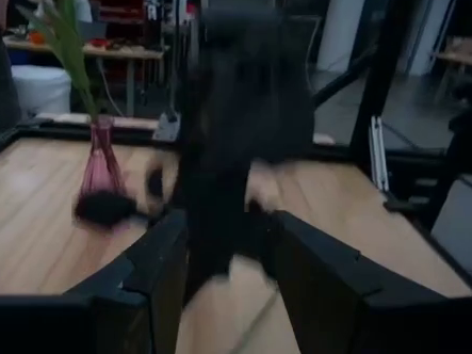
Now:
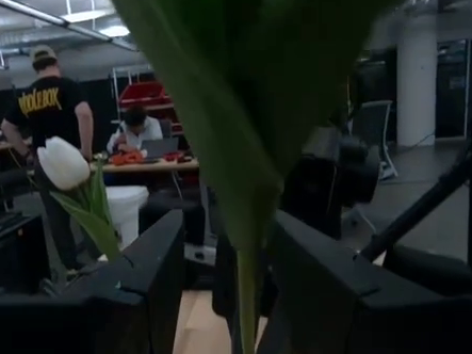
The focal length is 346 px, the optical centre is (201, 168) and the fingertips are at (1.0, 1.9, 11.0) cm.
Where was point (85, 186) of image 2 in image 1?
out of view
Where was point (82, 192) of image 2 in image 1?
[54, 3]
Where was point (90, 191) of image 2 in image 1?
[62, 3]
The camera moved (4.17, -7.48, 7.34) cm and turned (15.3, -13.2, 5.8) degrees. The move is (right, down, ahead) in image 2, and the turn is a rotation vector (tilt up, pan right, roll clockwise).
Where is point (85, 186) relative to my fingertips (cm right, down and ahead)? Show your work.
Match in image 1: out of view, so can't triangulate
Estimated depth ≈ 31.3 cm
Right of the camera = (x - centre x) · depth / focal length = (85 - 201) · 31.3 / 346 = -10.5 cm
Down from the camera = (y - centre y) · depth / focal length = (186 - 168) · 31.3 / 346 = 1.6 cm
From the fingertips = (right, down, depth) - fingertips = (-10.5, 1.6, 31.3) - (1.0, 1.9, 11.0) = (-11.5, -0.3, 20.3) cm
Would closing now pinch that exact spot? no
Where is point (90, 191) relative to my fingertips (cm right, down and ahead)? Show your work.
Match in image 1: (62, 3)
Lens distortion: small
Corrected for the turn = (62, 3) rotated by (-15.3, 13.2, -5.8) degrees = (146, 121)
Parallax in y = 121 - 191 = -70 px
Pixels from centre = 121 - 168 = -47 px
Depth = (focal length · move down - pixels from centre · move ahead) / parallax = (346 · (-7.48) - (-47) · 7.34) / (-70) = (-2588.08 - (-344.98)) / (-70) = -2243.1 / (-70) = 32.0 cm
Right of the camera = (x - centre x) · depth / focal length = (90 - 201) · 32.0 / 346 = -10.3 cm
Down from the camera = (y - centre y) · depth / focal length = (191 - 168) · 32.0 / 346 = 2.1 cm
From the fingertips = (right, down, depth) - fingertips = (-10.3, 2.1, 32.0) - (1.0, 1.9, 11.0) = (-11.3, 0.2, 21.0) cm
Would closing now pinch that exact spot? no
